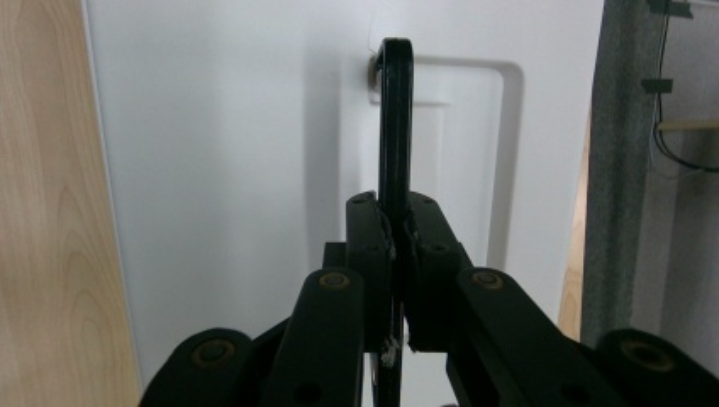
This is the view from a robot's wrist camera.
measured depth of the spot at pixel 55,287 (m) = 0.261
measured depth of the spot at pixel 117,290 (m) = 0.273
measured depth of the spot at pixel 652,245 (m) = 1.308
measured depth of the spot at pixel 50,323 (m) = 0.263
measured depth of the spot at pixel 24,341 (m) = 0.260
measured depth of the spot at pixel 485,301 (m) = 0.066
lens-to-spot at pixel 592,221 distance (m) = 1.207
line length the spot at pixel 55,287 to the spot at pixel 117,290 (m) = 0.039
